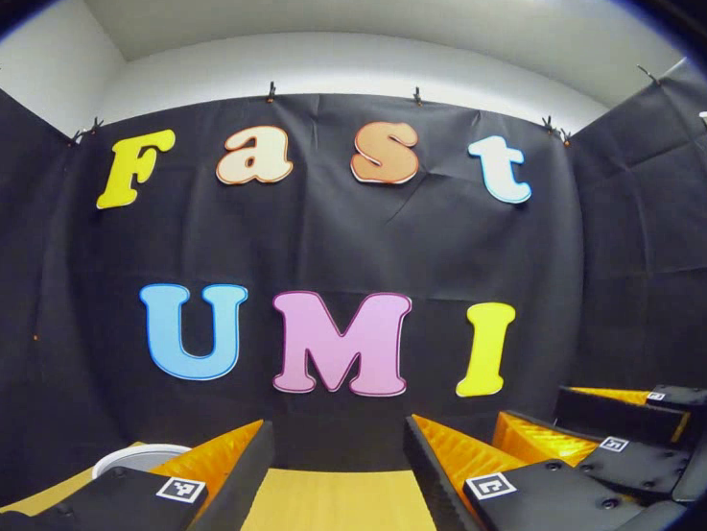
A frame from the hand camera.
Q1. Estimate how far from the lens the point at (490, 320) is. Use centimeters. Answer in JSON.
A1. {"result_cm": 60.2}

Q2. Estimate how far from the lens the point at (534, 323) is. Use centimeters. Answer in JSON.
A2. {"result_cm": 60.7}

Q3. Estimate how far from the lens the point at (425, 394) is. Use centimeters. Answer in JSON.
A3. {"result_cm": 57.0}

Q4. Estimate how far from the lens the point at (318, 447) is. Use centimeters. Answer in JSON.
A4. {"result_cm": 56.1}

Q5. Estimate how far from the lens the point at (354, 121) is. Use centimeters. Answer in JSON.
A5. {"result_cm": 61.8}

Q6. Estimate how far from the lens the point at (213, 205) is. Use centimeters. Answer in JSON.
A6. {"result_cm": 57.6}

